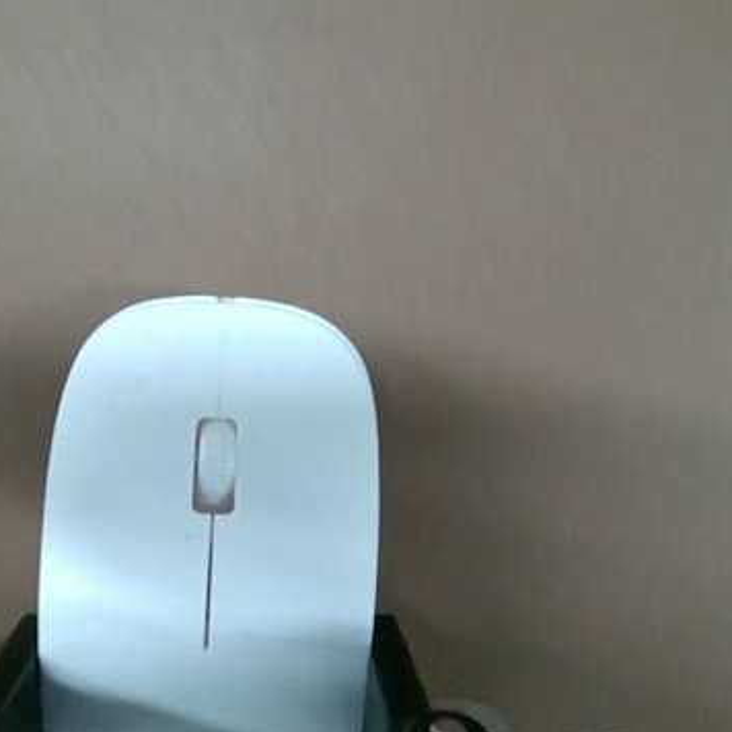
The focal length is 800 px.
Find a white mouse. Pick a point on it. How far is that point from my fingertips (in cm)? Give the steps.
Where the fingertips would meet: at (207, 655), depth ≈ 16.4 cm
White mouse: at (212, 531), depth ≈ 13.5 cm
Ahead = object depth - fingertip depth = 13.5 - 16.4 = -2.9 cm
Right of the fingertips ≈ 0.3 cm
Down from the fingertips ≈ -3.2 cm
Total distance = sqrt(ahead^2 + right^2 + down^2) = sqrt((-2.9)^2 + 0.3^2 + (-3.2)^2) = 4.3 cm
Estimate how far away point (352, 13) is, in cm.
15.4
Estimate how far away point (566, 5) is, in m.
0.16
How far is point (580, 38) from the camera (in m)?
0.16
